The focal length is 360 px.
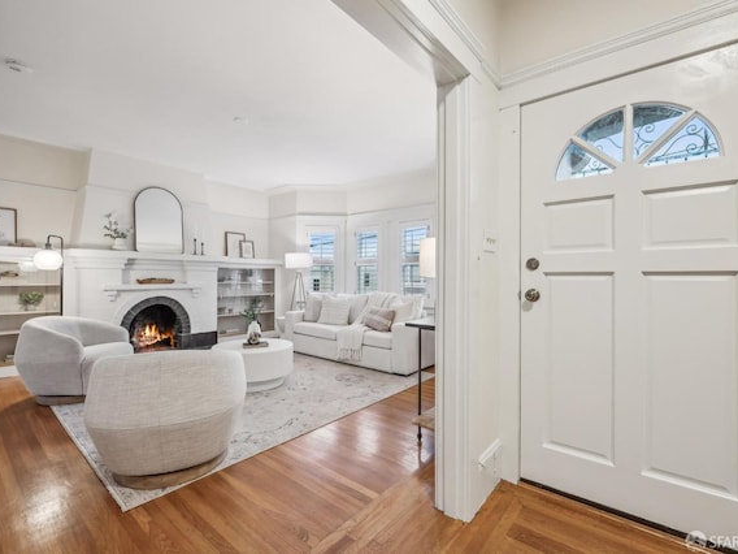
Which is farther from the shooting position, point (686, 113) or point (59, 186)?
point (59, 186)

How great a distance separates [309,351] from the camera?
4815mm

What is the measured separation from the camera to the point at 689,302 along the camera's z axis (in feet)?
4.98

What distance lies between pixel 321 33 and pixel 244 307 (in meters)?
4.78

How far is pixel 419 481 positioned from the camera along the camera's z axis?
6.27ft

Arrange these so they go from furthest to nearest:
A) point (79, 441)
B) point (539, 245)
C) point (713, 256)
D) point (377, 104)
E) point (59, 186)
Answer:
point (59, 186), point (377, 104), point (79, 441), point (539, 245), point (713, 256)

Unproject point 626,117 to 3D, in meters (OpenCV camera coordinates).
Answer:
(1.14, -0.71, 1.64)

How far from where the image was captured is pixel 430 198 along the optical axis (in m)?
5.26

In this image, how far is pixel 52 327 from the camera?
3090 mm

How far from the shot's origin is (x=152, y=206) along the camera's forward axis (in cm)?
483

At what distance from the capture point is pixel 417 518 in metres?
1.62

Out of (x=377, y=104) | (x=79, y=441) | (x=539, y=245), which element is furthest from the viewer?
(x=377, y=104)

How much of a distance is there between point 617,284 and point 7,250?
17.5 ft

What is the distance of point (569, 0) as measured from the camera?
1.76m

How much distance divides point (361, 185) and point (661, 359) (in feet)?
16.3

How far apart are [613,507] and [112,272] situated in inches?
203

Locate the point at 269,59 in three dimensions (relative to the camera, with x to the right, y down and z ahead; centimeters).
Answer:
(-74, -161, 264)

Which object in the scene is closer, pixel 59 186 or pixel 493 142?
pixel 493 142

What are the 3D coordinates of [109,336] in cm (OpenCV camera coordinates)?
(-257, 59, 349)

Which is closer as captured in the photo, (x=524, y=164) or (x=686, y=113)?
(x=686, y=113)

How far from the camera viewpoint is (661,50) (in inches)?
60.8

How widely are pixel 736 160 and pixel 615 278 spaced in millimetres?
590

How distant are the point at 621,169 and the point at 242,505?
233 cm
